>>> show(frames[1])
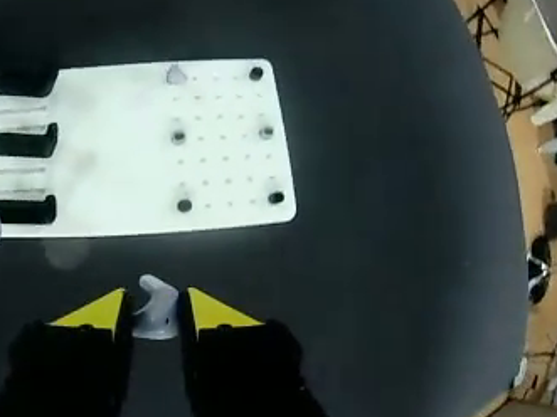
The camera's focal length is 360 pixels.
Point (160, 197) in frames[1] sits 0.285 m from the camera.
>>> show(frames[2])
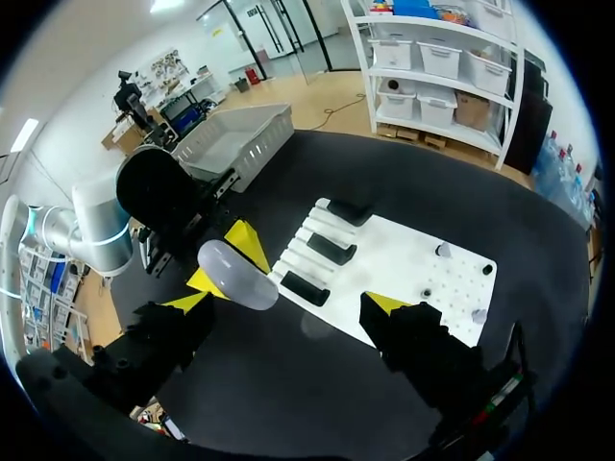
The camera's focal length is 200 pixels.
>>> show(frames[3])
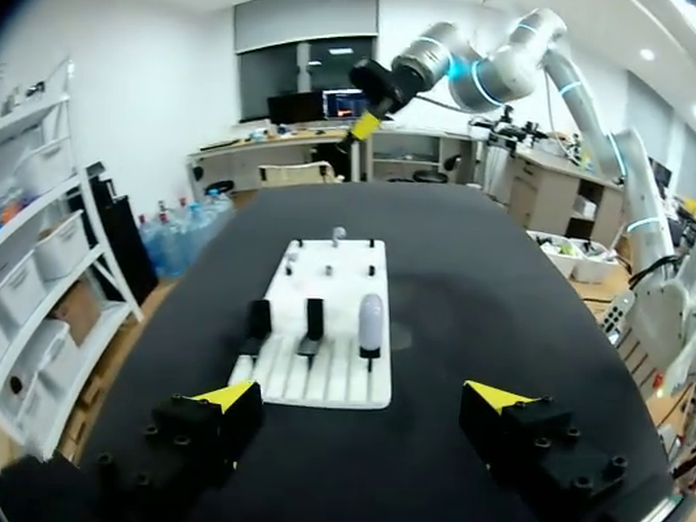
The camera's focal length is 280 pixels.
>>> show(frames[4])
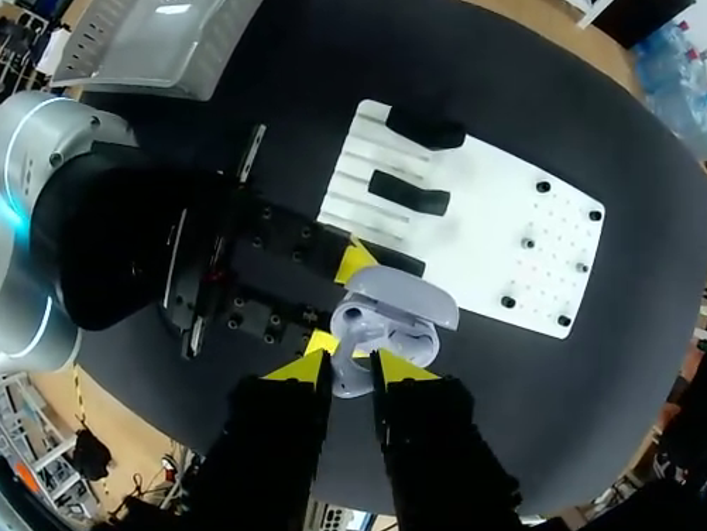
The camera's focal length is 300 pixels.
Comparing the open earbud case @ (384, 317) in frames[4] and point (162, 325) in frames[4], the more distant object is point (162, 325) in frames[4].
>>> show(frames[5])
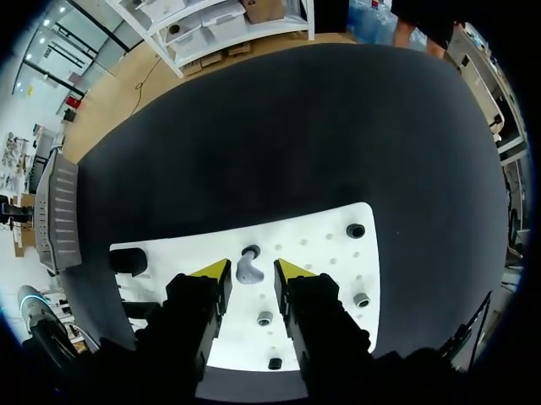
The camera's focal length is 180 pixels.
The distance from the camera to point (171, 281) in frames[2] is 0.341 m.
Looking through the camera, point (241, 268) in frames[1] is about 0.308 m away.
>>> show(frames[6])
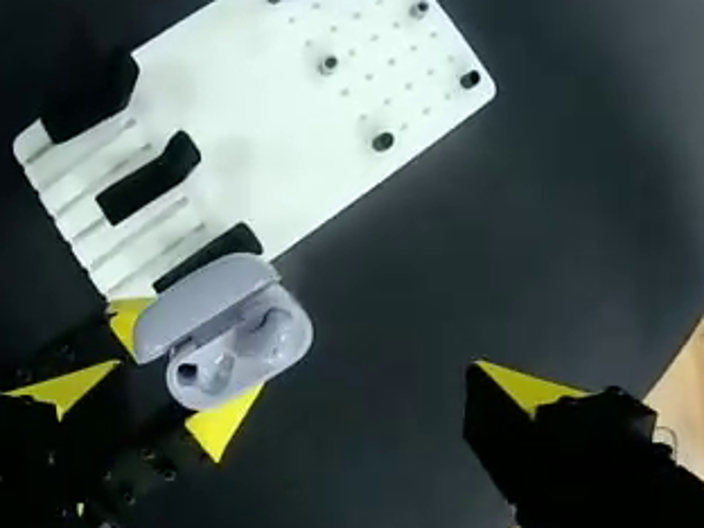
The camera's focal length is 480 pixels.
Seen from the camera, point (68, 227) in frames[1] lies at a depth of 0.258 m.
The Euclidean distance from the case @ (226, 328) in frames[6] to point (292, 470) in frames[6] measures 0.215 m.
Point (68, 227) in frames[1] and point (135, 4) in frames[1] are 0.241 m apart.
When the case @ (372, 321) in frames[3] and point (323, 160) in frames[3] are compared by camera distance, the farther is point (323, 160) in frames[3].
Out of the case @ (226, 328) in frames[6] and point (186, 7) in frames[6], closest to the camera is the case @ (226, 328) in frames[6].
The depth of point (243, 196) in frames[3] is 2.833 m.
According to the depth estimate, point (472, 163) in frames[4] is 0.253 m from the camera.
